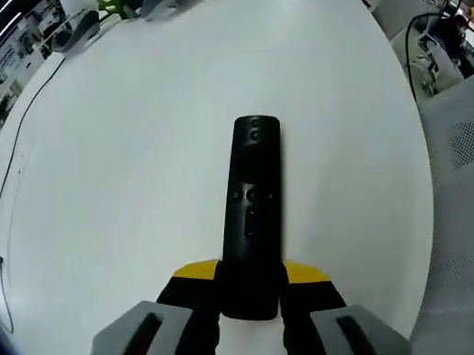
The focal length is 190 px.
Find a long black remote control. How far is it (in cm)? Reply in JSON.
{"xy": [249, 271], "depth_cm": 9.8}
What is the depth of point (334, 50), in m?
0.22
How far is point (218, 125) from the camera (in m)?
0.17
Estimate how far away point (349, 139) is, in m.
0.16
